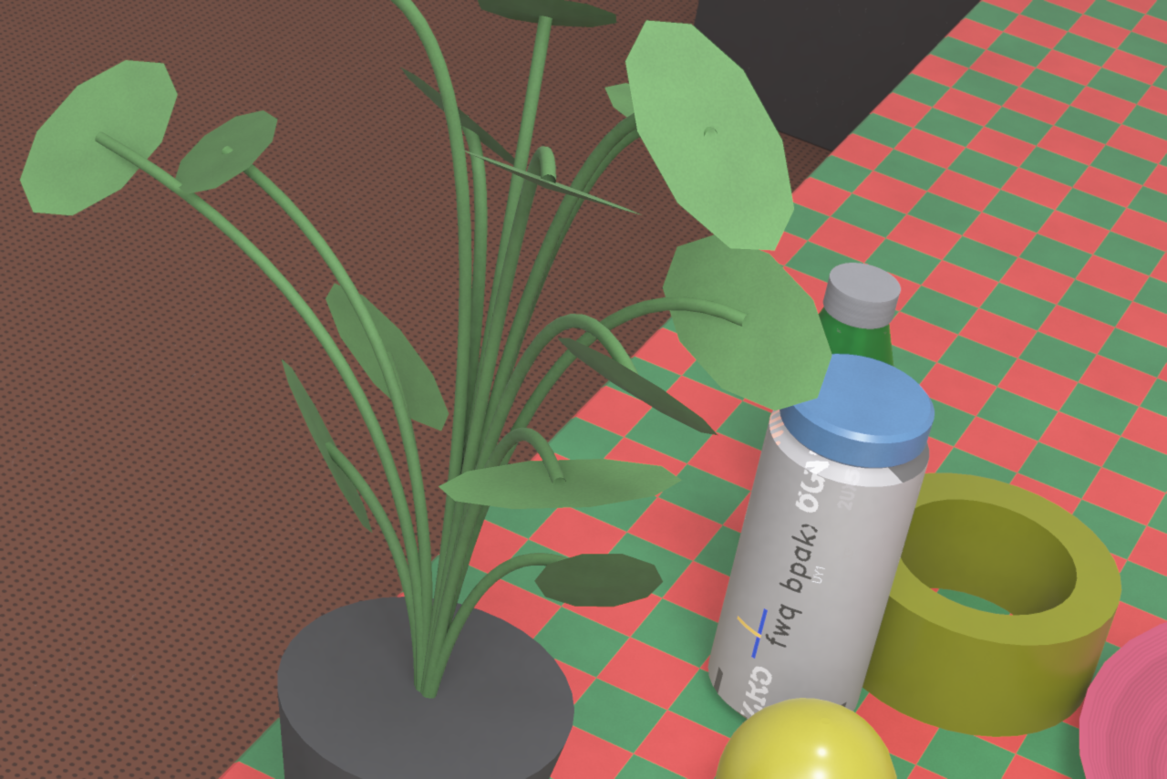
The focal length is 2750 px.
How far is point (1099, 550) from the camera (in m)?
1.140
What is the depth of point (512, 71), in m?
3.138
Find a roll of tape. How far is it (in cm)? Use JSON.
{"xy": [983, 651], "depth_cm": 108.0}
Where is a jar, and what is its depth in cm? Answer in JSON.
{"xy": [822, 539], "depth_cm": 102.6}
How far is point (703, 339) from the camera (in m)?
0.797
